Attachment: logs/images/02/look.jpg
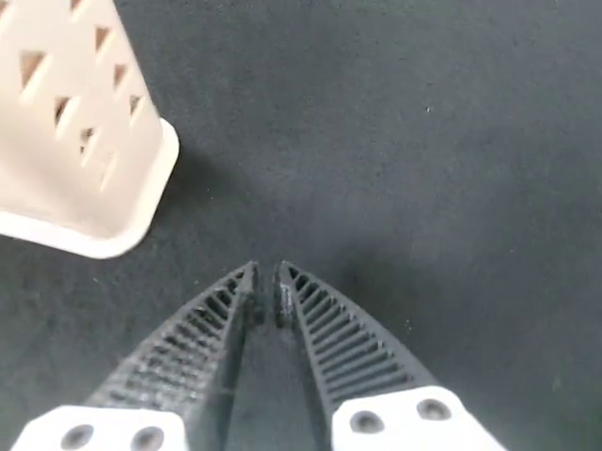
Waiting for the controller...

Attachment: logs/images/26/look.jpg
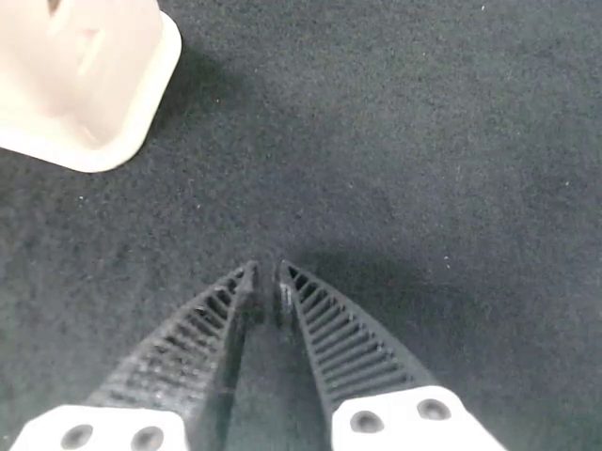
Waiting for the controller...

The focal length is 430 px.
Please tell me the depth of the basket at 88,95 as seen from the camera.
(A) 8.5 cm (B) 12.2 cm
B
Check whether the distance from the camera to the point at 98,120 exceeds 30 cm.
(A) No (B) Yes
A
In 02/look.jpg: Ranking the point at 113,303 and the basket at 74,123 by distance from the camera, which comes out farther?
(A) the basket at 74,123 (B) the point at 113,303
B
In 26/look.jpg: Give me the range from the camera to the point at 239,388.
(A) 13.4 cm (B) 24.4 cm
A
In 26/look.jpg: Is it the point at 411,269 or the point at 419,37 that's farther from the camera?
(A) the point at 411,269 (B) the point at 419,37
B
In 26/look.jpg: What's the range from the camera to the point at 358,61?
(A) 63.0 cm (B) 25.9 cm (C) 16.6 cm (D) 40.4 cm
C
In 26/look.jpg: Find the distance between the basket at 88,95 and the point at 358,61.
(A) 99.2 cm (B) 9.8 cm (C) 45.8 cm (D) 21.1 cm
B
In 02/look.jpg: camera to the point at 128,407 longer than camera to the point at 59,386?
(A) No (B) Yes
A
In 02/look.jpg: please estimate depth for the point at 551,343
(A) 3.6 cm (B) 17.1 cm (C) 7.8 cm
B
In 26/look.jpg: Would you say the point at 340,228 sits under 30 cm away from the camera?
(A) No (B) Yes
B
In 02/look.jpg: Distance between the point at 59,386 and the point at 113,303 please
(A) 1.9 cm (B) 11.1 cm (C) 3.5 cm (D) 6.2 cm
C
